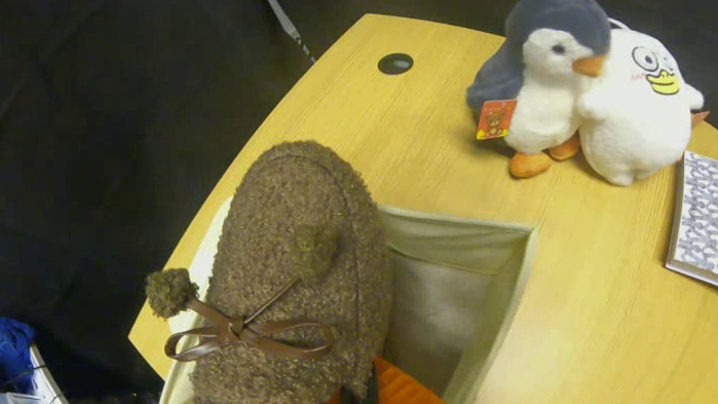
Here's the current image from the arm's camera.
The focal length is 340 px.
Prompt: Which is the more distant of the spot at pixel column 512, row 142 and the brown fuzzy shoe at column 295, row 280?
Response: Looking at the spot at pixel column 512, row 142 and the brown fuzzy shoe at column 295, row 280, the one further back is the spot at pixel column 512, row 142.

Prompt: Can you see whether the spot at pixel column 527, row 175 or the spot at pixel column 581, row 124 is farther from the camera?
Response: From the camera's viewpoint, the farther of the spot at pixel column 527, row 175 and the spot at pixel column 581, row 124 is the spot at pixel column 527, row 175.

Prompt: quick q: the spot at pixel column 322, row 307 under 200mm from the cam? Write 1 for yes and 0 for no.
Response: 1

